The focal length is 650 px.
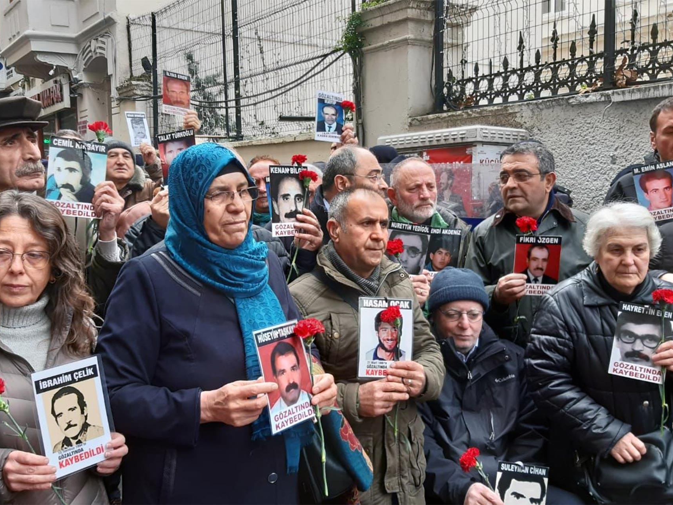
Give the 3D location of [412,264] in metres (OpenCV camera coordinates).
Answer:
(0.42, 0.06, 3.60)

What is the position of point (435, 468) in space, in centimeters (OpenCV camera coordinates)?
(48, 105, 320)

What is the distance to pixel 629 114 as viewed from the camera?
6.16 m

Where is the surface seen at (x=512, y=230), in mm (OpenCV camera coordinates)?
(1122, -142, 4170)

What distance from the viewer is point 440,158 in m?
7.06

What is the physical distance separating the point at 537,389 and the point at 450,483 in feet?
2.03

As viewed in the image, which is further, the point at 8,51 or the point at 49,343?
the point at 8,51

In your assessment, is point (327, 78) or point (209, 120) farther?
point (209, 120)

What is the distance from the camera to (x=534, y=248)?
357cm

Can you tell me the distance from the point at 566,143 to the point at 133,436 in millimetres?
5673

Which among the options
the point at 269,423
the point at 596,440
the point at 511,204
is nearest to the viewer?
the point at 269,423

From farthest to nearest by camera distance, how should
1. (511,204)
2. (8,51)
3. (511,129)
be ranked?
(8,51) → (511,129) → (511,204)

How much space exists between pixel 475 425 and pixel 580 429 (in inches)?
20.3

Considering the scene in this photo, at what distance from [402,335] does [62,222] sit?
1413 mm

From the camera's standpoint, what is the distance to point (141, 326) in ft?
7.21

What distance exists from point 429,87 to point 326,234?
15.3ft

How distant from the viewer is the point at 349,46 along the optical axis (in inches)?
334

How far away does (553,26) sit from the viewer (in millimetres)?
6880

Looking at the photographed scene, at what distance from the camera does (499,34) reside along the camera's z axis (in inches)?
290

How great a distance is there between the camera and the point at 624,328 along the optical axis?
117 inches

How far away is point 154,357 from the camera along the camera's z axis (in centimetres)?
223

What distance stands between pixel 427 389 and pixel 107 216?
1.81m

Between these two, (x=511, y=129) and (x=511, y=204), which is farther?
(x=511, y=129)
